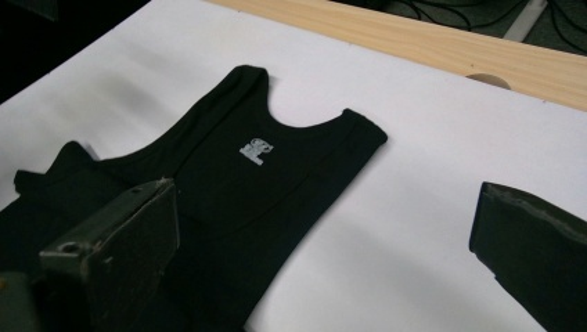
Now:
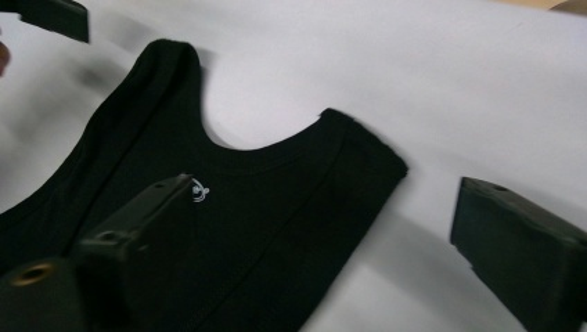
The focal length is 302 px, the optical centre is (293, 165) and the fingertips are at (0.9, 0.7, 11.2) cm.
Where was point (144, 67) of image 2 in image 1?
[232, 80]
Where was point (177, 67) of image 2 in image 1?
[255, 82]
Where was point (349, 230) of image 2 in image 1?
[354, 165]
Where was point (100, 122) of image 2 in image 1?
[200, 107]
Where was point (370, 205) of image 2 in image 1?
[364, 156]
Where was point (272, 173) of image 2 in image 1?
[312, 139]
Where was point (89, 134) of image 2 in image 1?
[192, 113]
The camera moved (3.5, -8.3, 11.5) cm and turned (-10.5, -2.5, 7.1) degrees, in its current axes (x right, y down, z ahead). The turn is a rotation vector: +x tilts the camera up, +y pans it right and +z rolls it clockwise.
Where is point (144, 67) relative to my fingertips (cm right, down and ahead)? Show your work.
In image 1: (232, 80)
Lens distortion: small
With the camera's turn undone = (232, 80) rotated by (10.5, 2.5, -7.1) degrees = (228, 26)
Parallax in x = 228 - 144 = 84 px
Pixels from centre = 228 - 293 = -65 px
Depth = (focal length * move right - pixels from centre * move ahead) / parallax = (302 * 3.5 - (-65) * 11.5) / 84 = (1057 - (-747.5)) / 84 = 1804.5 / 84 = 21.5 cm
Right of the camera ~ -10.7 cm
Down from the camera ~ -7.1 cm
Offset = (right, down, depth) - fingertips = (-10.7, -7.1, 21.5) - (0.9, 0.7, 11.2) = (-11.6, -7.8, 10.3) cm
Between the fingers? no
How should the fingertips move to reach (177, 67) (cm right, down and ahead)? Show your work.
In image 1: (255, 82)
Lens distortion: small
With the camera's turn undone = (255, 82) rotated by (10.5, 2.5, -7.1) degrees = (252, 24)
Parallax in x = 252 - 177 = 75 px
Pixels from centre = 252 - 293 = -41 px
Depth = (focal length * move right - pixels from centre * move ahead) / parallax = (302 * 3.5 - (-41) * 11.5) / 75 = (1057 - (-471.5)) / 75 = 1528.5 / 75 = 20.4 cm
Right of the camera = (x - centre x) * depth / focal length = (177 - 293) * 20.4 / 302 = -7.8 cm
Down from the camera = (y - centre y) * depth / focal length = (67 - 165) * 20.4 / 302 = -6.6 cm
Offset = (right, down, depth) - fingertips = (-7.8, -6.6, 20.4) - (0.9, 0.7, 11.2) = (-8.7, -7.3, 9.2) cm
Between the fingers? no
